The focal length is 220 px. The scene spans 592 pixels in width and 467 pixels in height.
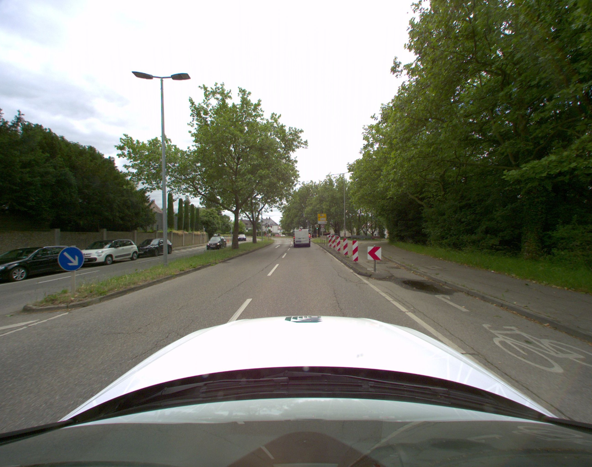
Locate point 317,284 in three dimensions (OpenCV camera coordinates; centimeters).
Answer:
(52, 155, 663)

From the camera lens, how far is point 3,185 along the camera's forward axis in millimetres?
11415

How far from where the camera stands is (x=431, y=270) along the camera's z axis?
8295 millimetres

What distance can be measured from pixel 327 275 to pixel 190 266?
609cm

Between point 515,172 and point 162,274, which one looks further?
point 162,274

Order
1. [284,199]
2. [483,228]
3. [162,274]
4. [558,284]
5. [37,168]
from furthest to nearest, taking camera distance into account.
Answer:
[284,199] > [37,168] > [483,228] > [162,274] > [558,284]

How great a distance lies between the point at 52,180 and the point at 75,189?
2.06m

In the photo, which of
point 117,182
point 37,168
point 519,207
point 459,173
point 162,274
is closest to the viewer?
point 162,274

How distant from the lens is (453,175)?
17439 millimetres

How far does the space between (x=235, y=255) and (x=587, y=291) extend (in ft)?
50.8

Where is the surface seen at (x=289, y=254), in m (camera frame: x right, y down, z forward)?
(-0.81, 1.63, 16.57)

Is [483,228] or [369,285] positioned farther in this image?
[483,228]

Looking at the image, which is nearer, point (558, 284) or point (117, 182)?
point (558, 284)

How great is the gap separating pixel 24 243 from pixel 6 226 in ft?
3.83

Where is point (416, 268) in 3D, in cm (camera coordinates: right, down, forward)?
(468, 146, 888)

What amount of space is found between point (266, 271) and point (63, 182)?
51.9ft

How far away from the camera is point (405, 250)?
16452 millimetres

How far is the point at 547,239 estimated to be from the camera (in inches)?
346

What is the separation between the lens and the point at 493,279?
21.2 feet

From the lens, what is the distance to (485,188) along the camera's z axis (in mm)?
13934

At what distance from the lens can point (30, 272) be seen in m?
9.92

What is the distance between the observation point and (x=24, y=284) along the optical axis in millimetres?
8342

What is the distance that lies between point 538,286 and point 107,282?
11.4 metres
